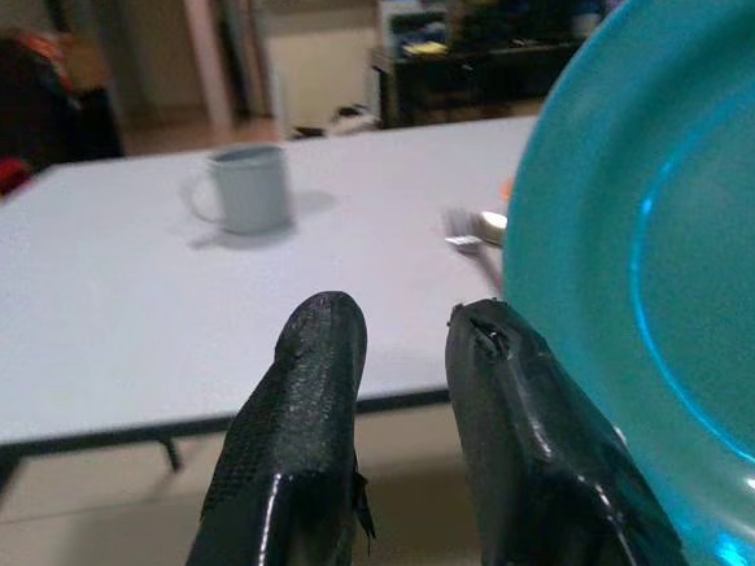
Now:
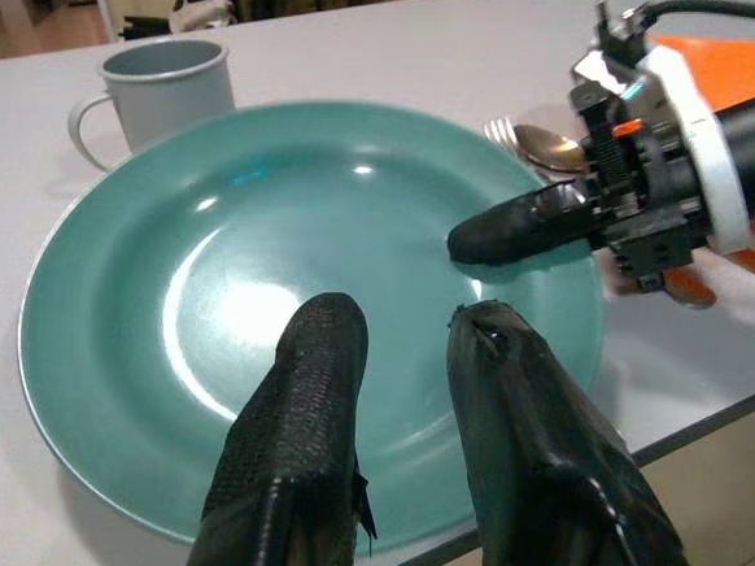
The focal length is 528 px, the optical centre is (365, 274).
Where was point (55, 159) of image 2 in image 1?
[171, 215]
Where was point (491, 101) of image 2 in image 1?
[472, 201]
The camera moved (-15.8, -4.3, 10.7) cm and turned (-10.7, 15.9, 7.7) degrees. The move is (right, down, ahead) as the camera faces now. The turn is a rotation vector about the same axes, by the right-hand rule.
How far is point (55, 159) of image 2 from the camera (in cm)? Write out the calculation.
In image 1: (171, 215)
Lens distortion: small
Without the rotation = (171, 215) rotated by (10.7, -15.9, -7.7) degrees = (-47, 136)
Shift in x = -47 - 55 = -102 px
Pixels from centre = -47 - 365 = -412 px
Depth = (focal length * move right - pixels from centre * move ahead) / shift = (528 * (-15.8) - (-412) * 10.7) / (-102) = (-8342.4 - (-4408.4)) / (-102) = -3934 / (-102) = 38.6 cm
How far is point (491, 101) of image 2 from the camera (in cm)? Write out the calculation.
In image 1: (472, 201)
Lens distortion: small
Without the rotation = (472, 201) rotated by (10.7, -15.9, -7.7) degrees = (308, 94)
Shift in x = 308 - 491 = -183 px
Pixels from centre = 308 - 365 = -57 px
Depth = (focal length * move right - pixels from centre * move ahead) / shift = (528 * (-15.8) - (-57) * 10.7) / (-183) = (-8342.4 - (-609.9)) / (-183) = -7732.5 / (-183) = 42.3 cm
